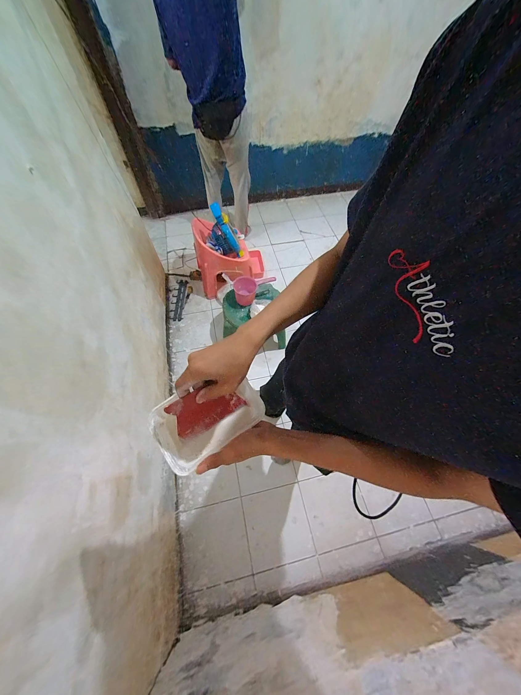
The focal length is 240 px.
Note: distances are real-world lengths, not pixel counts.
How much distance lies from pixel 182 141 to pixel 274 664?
10.215ft

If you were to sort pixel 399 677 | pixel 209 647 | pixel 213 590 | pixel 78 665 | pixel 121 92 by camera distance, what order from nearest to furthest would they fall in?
pixel 78 665 → pixel 399 677 → pixel 209 647 → pixel 213 590 → pixel 121 92

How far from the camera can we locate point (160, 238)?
7.385 ft

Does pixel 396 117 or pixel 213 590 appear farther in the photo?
pixel 396 117

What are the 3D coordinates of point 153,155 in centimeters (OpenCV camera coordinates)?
(-96.3, -172.3, 211.7)

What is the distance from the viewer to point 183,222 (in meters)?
2.392

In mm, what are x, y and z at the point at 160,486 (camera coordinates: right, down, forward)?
(-417, 579, 982)

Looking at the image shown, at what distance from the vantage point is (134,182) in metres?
2.169

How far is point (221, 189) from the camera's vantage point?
72.30 inches

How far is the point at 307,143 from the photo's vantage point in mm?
1962

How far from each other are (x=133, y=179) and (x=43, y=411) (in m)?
2.441

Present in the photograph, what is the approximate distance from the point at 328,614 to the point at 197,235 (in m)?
1.964

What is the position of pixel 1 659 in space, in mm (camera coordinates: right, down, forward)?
(-378, 455, 343)

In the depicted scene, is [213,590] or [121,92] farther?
[121,92]

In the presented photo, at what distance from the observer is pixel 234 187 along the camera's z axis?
69.62 inches

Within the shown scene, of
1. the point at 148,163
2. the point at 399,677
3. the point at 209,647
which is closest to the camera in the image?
the point at 399,677

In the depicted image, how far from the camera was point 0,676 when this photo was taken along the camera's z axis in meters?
0.337

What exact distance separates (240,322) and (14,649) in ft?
3.895

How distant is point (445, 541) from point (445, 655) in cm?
69.4

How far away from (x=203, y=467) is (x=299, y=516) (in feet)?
3.533

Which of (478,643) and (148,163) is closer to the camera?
(478,643)

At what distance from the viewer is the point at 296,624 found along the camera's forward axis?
0.779m

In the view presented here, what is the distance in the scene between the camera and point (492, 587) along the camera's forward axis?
2.470 ft
